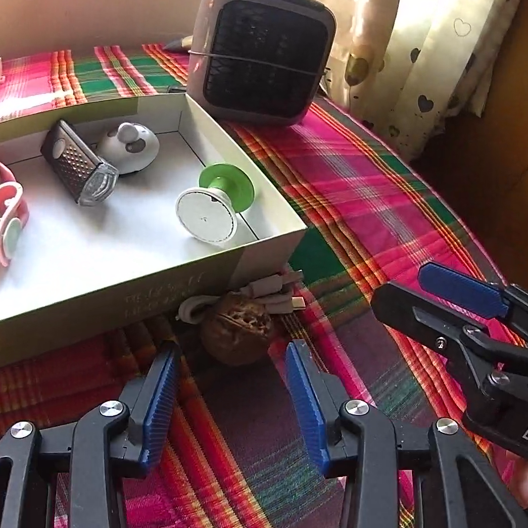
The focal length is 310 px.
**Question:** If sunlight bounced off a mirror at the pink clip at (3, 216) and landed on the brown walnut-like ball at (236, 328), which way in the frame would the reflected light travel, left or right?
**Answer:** Right

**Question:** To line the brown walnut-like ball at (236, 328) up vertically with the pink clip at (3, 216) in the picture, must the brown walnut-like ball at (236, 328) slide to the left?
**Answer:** Yes

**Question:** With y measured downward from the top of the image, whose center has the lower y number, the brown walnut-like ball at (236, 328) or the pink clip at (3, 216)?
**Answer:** The pink clip

